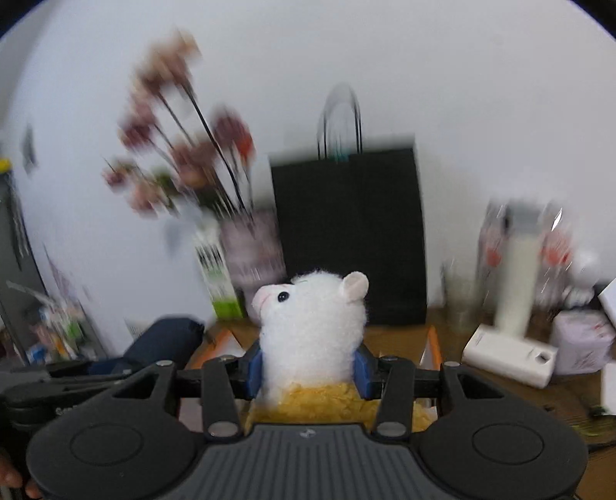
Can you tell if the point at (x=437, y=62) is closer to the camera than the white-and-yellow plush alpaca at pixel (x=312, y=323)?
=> nope
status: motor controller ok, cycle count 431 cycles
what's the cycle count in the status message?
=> the cycle count is 431 cycles.
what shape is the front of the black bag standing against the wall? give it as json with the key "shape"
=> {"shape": "rectangle"}
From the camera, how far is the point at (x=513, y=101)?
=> 13.0 inches
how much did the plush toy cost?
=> i can't tell the toy's price from a photo.
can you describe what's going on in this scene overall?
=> a white plush toy with a yellow lower part sits between the two dark jaws of a gripper. behind it are a black bag with handles, a vase of pinkish flowers and some bottles, all against a pale wall. the background is a bit blurry.
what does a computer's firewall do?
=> it filters network traffic and blocks connections that aren't allowed by its rules.
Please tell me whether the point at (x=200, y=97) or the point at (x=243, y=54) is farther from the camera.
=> the point at (x=200, y=97)
